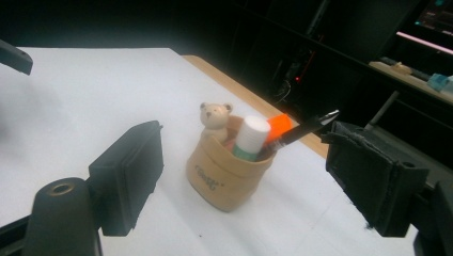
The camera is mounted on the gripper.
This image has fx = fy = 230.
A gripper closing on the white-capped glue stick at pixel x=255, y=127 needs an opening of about 2.4 centimetres.
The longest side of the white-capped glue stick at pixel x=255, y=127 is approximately 4.1 centimetres.
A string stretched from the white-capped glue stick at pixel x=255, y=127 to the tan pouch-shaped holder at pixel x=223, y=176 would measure 5.9 centimetres.
